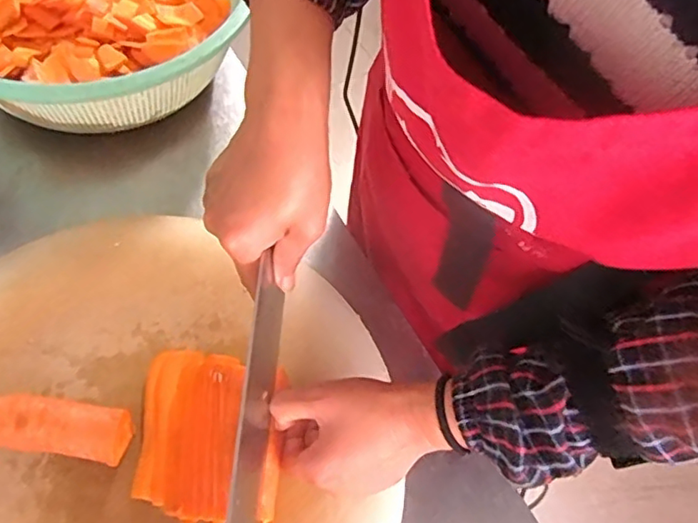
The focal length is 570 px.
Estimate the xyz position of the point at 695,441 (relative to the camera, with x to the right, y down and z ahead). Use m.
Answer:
(0.166, 0.087, 0.282)

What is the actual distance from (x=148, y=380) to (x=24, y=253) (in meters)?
0.170

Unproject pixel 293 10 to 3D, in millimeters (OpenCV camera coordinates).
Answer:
(-31, -136, 315)

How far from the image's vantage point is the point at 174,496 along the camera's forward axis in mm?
391

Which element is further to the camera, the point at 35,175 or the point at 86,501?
the point at 35,175

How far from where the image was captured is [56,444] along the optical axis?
38.1cm

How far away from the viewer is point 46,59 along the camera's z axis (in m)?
0.563

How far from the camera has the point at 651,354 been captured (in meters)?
0.289

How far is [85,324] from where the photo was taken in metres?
0.468

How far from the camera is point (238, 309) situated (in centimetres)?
48.8

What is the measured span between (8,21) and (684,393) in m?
0.683

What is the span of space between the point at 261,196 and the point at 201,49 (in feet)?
0.854

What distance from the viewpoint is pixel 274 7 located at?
0.316 meters

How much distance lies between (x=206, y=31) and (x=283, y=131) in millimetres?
384

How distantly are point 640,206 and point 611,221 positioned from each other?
1.4cm

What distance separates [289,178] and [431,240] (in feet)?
0.375

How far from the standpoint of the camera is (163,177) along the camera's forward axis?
1.954ft

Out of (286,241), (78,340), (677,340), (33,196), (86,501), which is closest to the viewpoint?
(677,340)

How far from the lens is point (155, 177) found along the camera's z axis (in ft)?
1.953

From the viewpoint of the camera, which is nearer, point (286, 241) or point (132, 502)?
point (286, 241)

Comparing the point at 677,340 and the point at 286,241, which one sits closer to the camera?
the point at 677,340

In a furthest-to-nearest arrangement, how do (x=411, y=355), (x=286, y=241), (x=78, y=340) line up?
(x=411, y=355) → (x=78, y=340) → (x=286, y=241)

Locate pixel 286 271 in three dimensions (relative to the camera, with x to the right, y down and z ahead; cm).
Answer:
(-4.3, 0.7, 38.5)
